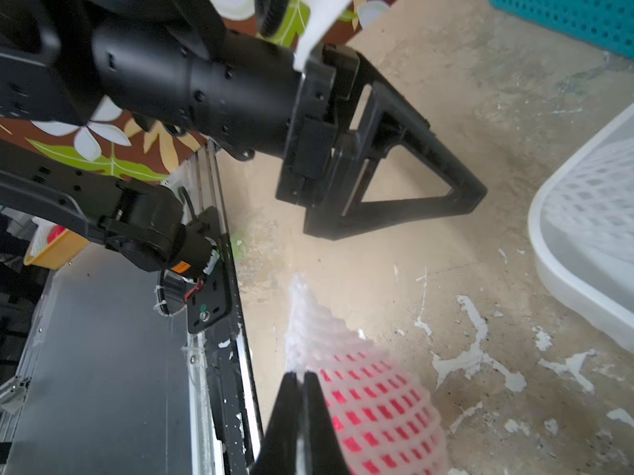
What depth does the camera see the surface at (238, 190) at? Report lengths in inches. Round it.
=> 18 inches
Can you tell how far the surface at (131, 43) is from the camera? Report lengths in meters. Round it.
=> 0.12 meters
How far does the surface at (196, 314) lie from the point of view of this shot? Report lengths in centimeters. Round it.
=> 36 centimeters
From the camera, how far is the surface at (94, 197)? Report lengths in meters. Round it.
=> 0.27 meters
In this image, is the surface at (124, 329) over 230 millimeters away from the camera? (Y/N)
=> Y
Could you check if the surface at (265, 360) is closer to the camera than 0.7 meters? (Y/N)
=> Y
